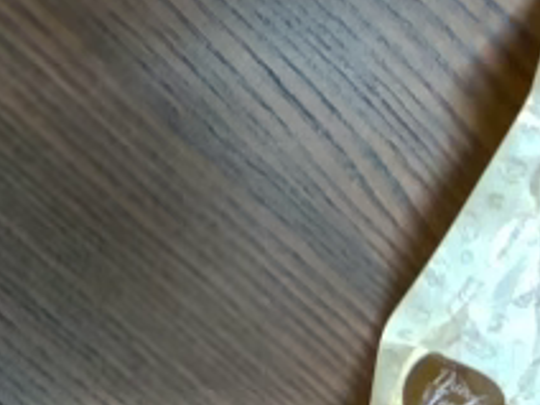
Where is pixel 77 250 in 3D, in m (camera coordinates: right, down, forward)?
(-0.045, 0.011, 0.187)

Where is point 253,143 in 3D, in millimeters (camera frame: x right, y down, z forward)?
(-5, -13, 190)

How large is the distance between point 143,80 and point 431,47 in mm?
64

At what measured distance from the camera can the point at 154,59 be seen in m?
0.181

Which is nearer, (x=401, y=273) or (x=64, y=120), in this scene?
(x=64, y=120)

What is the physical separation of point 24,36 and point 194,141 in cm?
4.4

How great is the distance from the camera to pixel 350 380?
0.687 ft

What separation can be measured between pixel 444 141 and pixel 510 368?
0.176 ft

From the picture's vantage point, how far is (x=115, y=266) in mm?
190

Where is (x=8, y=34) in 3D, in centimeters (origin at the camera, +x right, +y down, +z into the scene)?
(-5.6, -3.7, 17.2)

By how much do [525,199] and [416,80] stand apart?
35 millimetres

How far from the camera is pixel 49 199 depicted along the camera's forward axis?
0.183 m

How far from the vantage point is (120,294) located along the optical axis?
0.629 feet

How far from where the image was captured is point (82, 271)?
188 millimetres

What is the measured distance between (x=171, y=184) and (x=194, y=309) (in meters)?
0.031

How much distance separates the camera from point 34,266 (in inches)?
7.30

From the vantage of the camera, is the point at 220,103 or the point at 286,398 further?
the point at 286,398

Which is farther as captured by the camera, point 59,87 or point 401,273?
point 401,273

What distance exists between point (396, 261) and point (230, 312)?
0.133 ft

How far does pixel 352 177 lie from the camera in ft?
0.646

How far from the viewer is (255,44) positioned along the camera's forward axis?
0.185 meters
